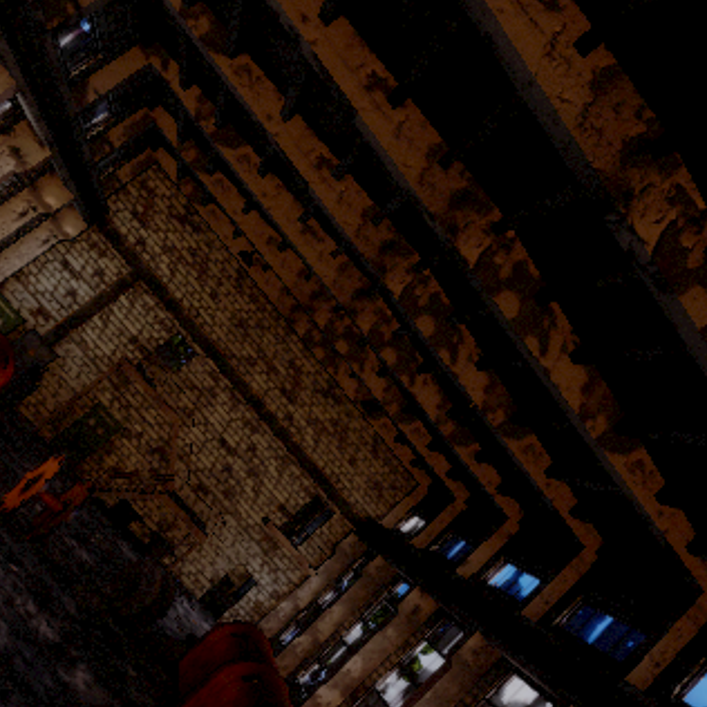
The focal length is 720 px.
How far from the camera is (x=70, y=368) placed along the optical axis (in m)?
28.5

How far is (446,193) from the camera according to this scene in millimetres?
12934

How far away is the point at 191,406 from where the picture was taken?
2942 centimetres

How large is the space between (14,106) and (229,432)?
1460cm

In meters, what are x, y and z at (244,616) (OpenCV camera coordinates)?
(-4.47, 11.05, 29.43)

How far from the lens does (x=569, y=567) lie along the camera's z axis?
18099mm

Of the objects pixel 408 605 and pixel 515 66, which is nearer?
pixel 515 66

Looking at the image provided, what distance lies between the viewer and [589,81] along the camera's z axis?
8.59 m

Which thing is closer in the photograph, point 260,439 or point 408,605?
point 408,605

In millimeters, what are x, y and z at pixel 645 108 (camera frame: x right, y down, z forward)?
(3568, -2941, 8762)

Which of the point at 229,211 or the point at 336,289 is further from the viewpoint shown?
the point at 229,211

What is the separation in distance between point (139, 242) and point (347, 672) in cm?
1815

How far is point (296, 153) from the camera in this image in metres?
16.9

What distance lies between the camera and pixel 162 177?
97.4ft

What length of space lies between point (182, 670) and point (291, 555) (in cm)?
1183

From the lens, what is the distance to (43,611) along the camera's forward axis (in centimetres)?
1475

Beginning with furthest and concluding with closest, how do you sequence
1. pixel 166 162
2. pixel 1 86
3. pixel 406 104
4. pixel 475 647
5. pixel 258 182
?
pixel 166 162
pixel 258 182
pixel 475 647
pixel 1 86
pixel 406 104

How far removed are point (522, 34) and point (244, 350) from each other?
75.0 feet

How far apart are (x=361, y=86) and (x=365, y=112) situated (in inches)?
17.6

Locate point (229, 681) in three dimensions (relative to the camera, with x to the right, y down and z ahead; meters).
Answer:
(-2.76, 7.41, 15.73)

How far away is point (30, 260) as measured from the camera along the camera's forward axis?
27989 millimetres

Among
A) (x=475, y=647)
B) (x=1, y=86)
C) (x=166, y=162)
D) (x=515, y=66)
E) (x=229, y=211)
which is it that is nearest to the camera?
(x=515, y=66)

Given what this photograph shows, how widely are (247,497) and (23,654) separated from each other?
57.6ft
